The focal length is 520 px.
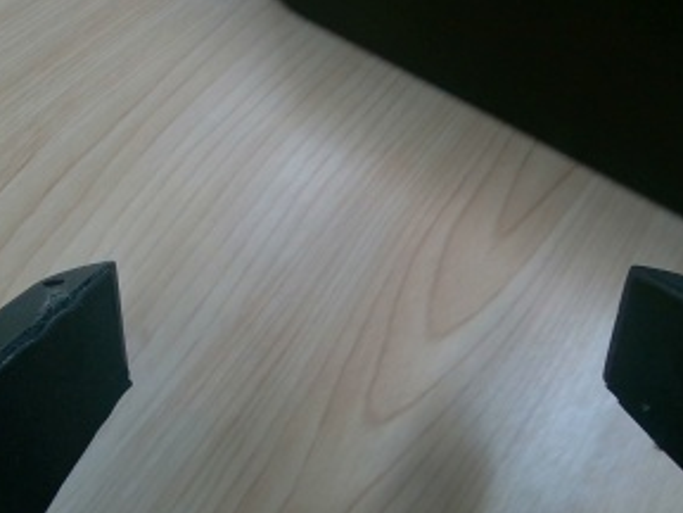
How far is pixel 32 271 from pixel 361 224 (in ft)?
0.310

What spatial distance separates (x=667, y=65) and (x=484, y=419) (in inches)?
3.90

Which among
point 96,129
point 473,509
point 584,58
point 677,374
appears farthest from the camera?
point 96,129

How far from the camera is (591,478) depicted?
0.406ft

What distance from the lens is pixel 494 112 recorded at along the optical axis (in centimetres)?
17.4

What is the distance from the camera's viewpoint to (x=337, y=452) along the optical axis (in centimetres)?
12.2

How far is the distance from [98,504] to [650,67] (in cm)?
17.2

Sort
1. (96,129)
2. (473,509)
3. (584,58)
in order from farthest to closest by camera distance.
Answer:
(96,129)
(584,58)
(473,509)

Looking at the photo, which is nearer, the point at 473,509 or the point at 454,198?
the point at 473,509

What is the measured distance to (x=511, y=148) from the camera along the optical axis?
171 millimetres

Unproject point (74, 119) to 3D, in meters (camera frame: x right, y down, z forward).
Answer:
(-0.088, -0.045, 0.165)

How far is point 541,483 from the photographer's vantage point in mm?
122

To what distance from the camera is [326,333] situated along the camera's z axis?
0.447ft

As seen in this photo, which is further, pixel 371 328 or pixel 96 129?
pixel 96 129

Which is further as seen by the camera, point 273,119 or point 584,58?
point 273,119

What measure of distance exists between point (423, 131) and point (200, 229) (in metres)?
0.079

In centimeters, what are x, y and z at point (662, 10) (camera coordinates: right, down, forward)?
(7.5, -5.7, 12.4)

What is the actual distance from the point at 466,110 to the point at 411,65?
25 millimetres

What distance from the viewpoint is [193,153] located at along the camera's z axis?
162 millimetres

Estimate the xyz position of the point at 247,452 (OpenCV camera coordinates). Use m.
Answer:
(-0.022, 0.047, 0.121)

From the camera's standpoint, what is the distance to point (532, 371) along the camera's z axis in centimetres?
13.6

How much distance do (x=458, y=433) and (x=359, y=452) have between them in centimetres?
2.5

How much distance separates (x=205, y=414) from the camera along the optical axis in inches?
4.88
